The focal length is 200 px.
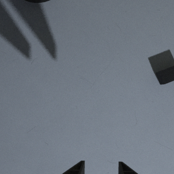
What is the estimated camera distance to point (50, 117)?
285mm

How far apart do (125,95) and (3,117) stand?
17.6 cm

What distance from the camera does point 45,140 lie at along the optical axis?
285mm

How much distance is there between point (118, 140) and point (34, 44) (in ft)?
0.600

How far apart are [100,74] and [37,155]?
5.73 inches

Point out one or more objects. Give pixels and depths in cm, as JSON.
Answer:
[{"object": "block", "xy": [171, 74], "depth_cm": 25.3}]

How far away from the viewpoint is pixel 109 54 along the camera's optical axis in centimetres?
28.0

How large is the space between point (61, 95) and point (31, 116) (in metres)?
0.052

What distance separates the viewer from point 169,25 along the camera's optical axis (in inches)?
10.82

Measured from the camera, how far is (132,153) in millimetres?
275

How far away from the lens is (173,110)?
272 millimetres

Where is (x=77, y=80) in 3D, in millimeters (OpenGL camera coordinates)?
(-13, 10, -283)

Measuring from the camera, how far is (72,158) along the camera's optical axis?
0.281m

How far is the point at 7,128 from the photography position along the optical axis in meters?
0.289

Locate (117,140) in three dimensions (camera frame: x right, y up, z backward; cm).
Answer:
(4.3, -7.7, -27.7)
